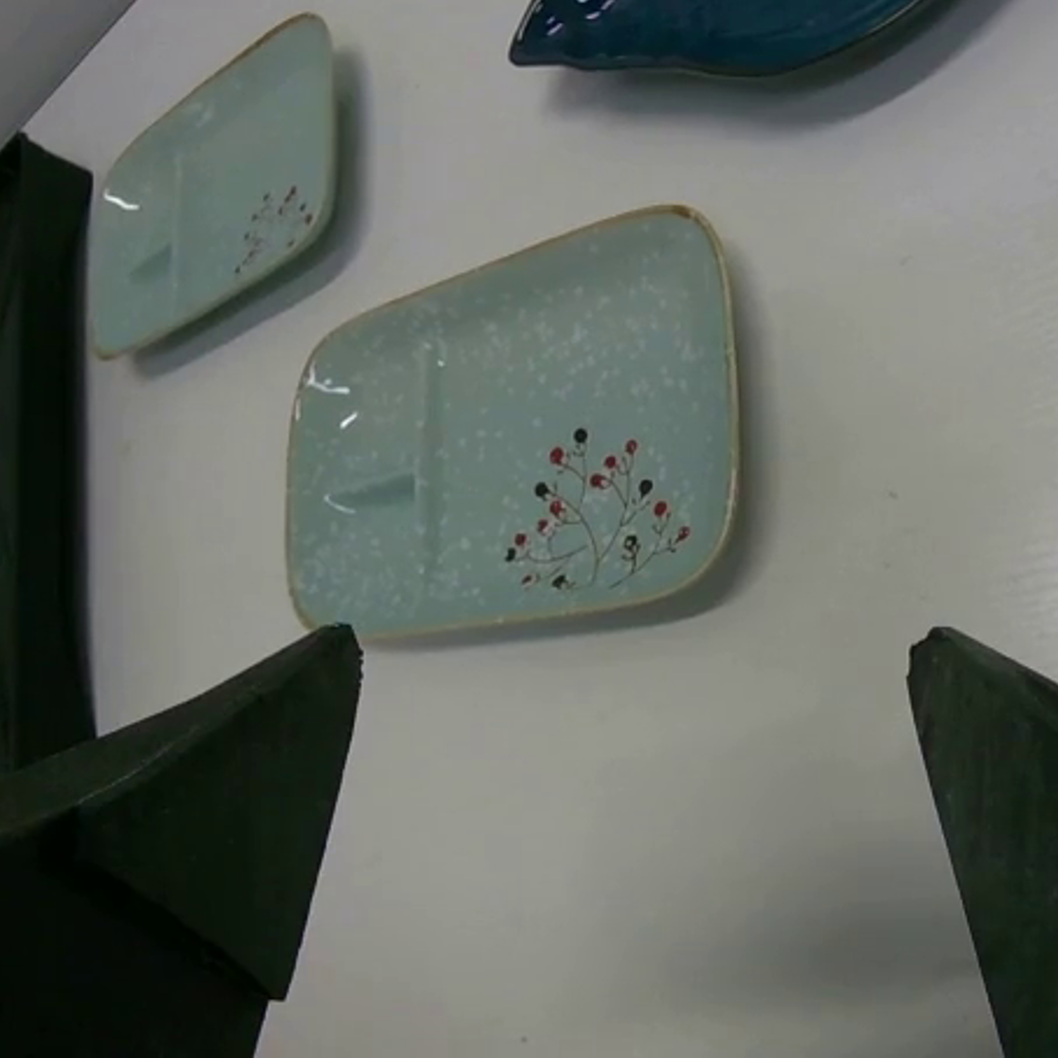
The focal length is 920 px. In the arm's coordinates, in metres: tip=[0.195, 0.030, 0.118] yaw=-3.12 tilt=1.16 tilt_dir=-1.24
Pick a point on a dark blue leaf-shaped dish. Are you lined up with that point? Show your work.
Dark blue leaf-shaped dish: at (730, 8)
Going straight down, the gripper lands at: (913, 665)
Offset right in the image ≈ -0.038 m
Offset up in the image ≈ 0.214 m
Image right, in the arm's axes = (cos(yaw), sin(yaw)) = (cos(-3.12), sin(-3.12)) = (-1.000, -0.022)
Image up, in the arm's axes = (-sin(yaw), cos(yaw)) = (0.022, -1.000)
Move = offset right · image right + offset up · image up = -0.038 · (-1.000, -0.022) + 0.214 · (0.022, -1.000) = (0.043, -0.213) m
Goal = tip + move = (0.195, 0.030) + (0.043, -0.213) = (0.238, -0.183) m
Length of the move = √(0.043² + (-0.213)²) = 0.217 m
Lined up (within 0.02 m)? 0.217 ≥ 0.02, so no
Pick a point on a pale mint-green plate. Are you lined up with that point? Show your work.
Pale mint-green plate: at (511, 453)
Going straight down, the gripper lands at: (913, 665)
Offset right in the image ≈ -0.152 m
Offset up in the image ≈ 0.085 m
Image right, in the arm's axes = (cos(yaw), sin(yaw)) = (cos(-3.12), sin(-3.12)) = (-1.000, -0.022)
Image up, in the arm's axes = (-sin(yaw), cos(yaw)) = (0.022, -1.000)
Move = offset right · image right + offset up · image up = -0.152 · (-1.000, -0.022) + 0.085 · (0.022, -1.000) = (0.154, -0.082) m
Goal = tip + move = (0.195, 0.030) + (0.154, -0.082) = (0.349, -0.052) m
Length of the move = √(0.154² + (-0.082)²) = 0.174 m
Lined up (within 0.02 m)? 0.174 ≥ 0.02, so no
